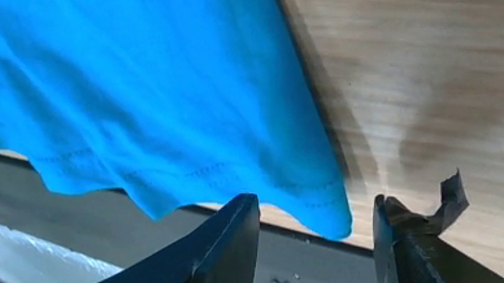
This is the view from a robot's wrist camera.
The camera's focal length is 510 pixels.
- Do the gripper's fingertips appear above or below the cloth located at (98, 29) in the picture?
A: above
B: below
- B
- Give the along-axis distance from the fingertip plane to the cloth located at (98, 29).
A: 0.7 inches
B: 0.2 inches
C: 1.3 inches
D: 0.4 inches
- C
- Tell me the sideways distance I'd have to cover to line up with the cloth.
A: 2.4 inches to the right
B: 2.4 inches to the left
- B
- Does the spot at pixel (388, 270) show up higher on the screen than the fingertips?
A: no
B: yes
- A
